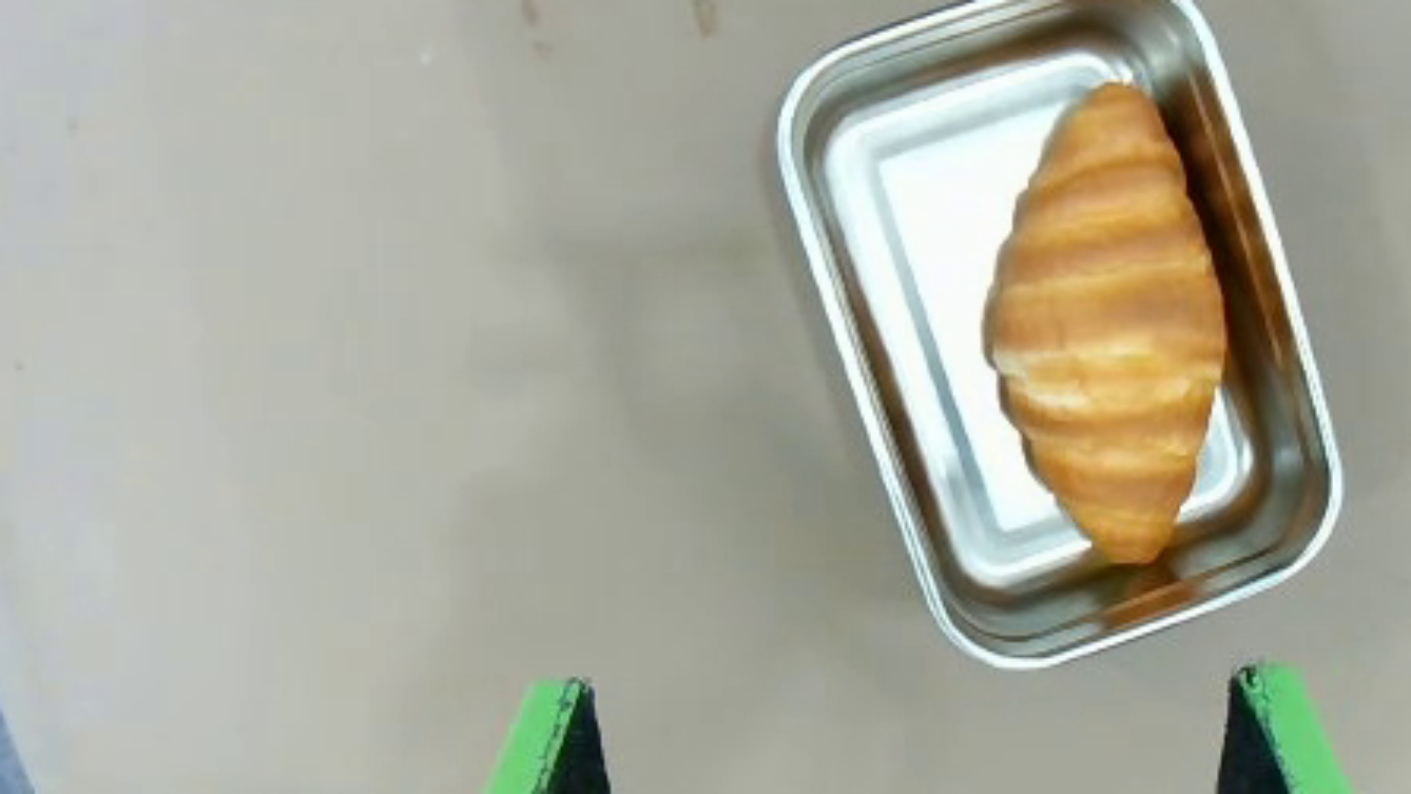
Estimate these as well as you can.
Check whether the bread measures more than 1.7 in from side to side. Yes.
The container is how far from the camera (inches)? Looks like 14.0 in.
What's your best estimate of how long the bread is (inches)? 4.9 in.
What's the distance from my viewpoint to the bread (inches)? Around 12.6 in.
